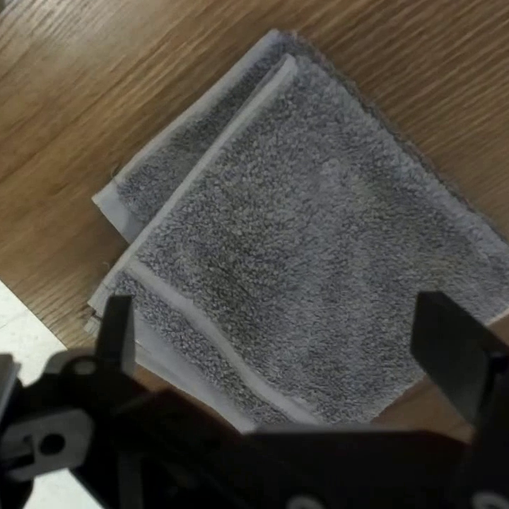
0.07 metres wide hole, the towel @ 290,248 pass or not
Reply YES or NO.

NO

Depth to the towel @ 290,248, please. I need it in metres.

It's roughly 0.249 metres from the lens.

